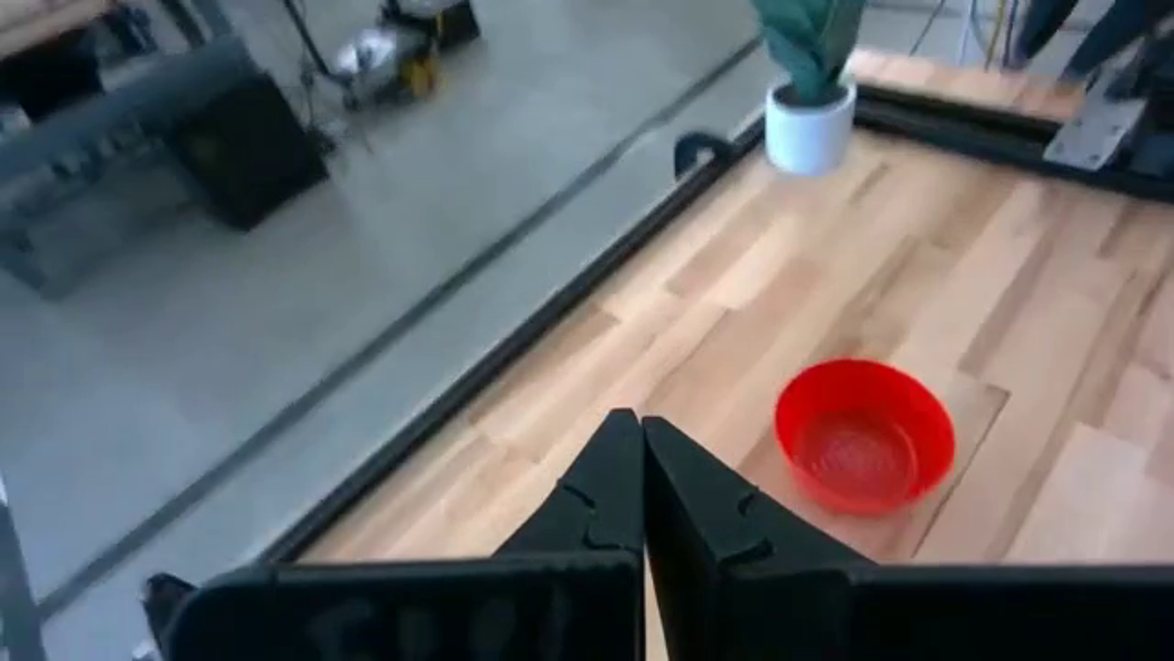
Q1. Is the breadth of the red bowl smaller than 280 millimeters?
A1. Yes.

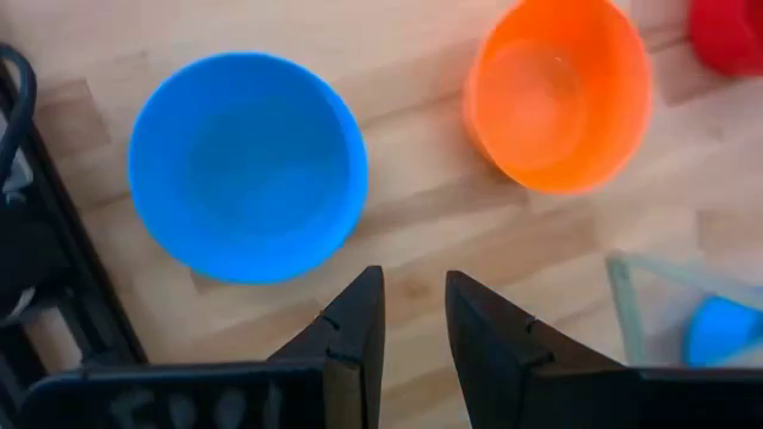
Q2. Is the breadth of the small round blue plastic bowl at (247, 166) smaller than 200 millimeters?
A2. Yes.

